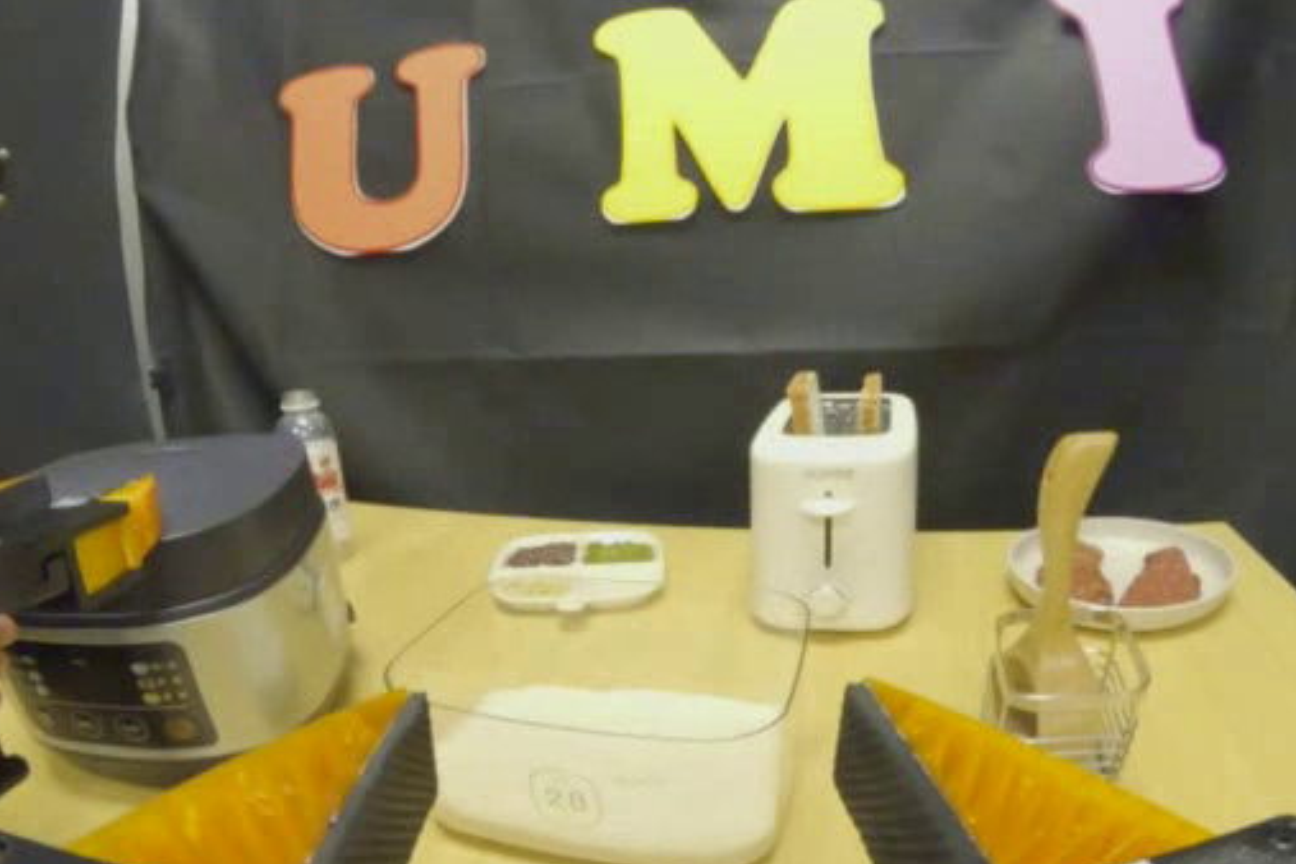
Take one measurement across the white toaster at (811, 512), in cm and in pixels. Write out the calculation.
True size ≈ 12.5 cm
Edges: (750, 512), (913, 512)
Size in the image = 913 - 750 = 163 px
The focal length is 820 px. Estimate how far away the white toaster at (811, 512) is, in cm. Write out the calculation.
Depth = focal length * true size / size in the image = 820 * 12.5 / 163 = 62.9 cm
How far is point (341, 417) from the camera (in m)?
1.08
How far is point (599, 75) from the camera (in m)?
0.95
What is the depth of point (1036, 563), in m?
0.67
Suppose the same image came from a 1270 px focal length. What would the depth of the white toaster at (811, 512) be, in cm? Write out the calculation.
Depth = focal length * true size / size in the image = 1270 * 12.5 / 163 = 97.4 cm
